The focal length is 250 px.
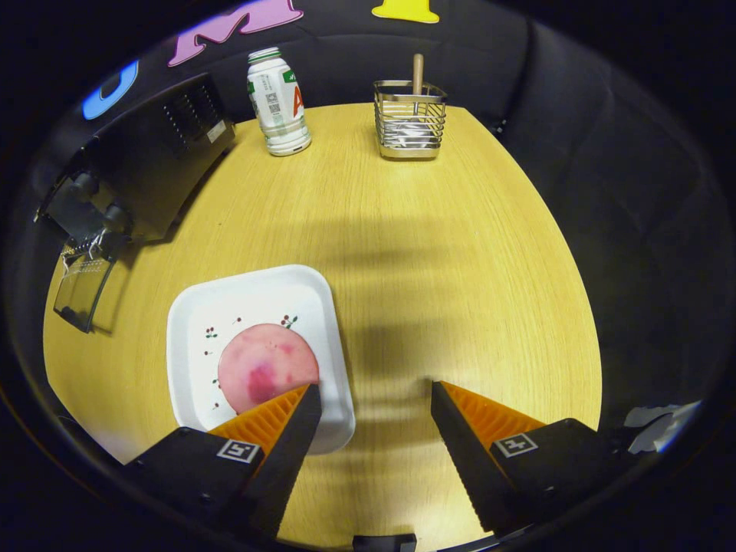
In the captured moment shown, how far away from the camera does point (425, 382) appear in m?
0.161

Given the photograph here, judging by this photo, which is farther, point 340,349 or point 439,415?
point 340,349

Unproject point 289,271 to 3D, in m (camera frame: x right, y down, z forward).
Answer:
(-0.063, -0.005, 0.195)

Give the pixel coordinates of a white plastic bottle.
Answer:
(277, 101)

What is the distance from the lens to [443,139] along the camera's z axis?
30.0 cm

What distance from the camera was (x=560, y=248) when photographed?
0.668 feet

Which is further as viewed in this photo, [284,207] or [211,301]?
[284,207]

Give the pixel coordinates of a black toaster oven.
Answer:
(144, 172)

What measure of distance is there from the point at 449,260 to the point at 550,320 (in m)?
0.110

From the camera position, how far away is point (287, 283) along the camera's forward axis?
0.198m

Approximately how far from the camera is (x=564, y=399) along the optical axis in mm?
136

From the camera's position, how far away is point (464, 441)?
0.248ft

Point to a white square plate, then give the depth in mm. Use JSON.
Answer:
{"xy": [239, 302], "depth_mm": 196}

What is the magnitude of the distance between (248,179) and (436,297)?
0.934 feet

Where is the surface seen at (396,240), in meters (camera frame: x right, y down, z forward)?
(0.025, -0.036, 0.219)

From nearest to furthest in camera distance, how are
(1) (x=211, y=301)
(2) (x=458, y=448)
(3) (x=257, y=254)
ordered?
(2) (x=458, y=448) → (1) (x=211, y=301) → (3) (x=257, y=254)

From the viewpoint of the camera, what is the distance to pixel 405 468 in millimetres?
128

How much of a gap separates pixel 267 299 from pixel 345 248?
83 mm

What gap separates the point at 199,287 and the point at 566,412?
13.73 inches

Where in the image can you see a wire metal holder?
(409,121)

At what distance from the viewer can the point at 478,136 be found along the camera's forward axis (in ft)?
1.007
